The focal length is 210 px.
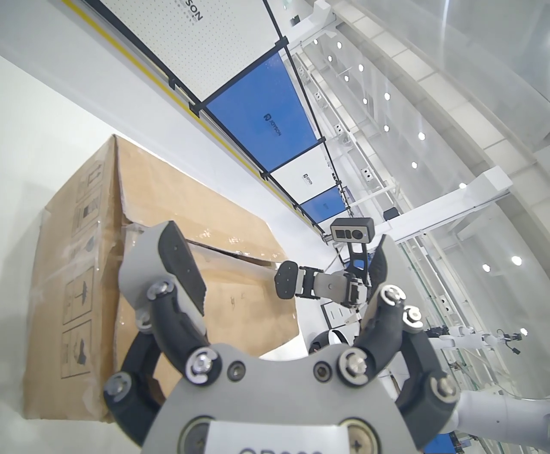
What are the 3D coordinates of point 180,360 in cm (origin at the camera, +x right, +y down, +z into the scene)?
(-3.1, 4.2, 6.2)

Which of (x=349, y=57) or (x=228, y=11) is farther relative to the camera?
(x=349, y=57)

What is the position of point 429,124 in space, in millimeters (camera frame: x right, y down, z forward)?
(4261, -2936, 5631)

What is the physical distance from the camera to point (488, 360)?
518.3 centimetres

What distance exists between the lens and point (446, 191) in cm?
541.4

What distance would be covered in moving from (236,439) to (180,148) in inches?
76.90

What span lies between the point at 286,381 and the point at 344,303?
10.59 inches

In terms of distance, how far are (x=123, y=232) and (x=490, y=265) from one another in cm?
799.5

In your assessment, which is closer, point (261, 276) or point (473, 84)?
point (261, 276)

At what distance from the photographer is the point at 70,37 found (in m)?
1.098

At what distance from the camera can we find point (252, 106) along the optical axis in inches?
91.92

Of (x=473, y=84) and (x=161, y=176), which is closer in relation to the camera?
(x=161, y=176)

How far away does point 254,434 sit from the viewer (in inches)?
1.92

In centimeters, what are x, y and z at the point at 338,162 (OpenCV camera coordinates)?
(190.3, -208.2, 656.1)

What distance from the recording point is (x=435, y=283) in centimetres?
640.1

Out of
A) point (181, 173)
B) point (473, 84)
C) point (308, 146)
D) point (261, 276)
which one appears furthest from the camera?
point (473, 84)

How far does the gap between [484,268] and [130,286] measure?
8052mm

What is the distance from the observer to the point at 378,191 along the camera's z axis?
6369 millimetres

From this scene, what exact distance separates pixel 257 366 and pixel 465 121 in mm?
7127

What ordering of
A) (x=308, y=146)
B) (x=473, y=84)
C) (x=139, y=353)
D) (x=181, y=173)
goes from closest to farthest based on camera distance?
(x=139, y=353), (x=181, y=173), (x=308, y=146), (x=473, y=84)

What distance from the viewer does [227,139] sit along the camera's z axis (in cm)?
266.2

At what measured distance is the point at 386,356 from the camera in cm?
6.4

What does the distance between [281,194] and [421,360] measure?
12.378 ft
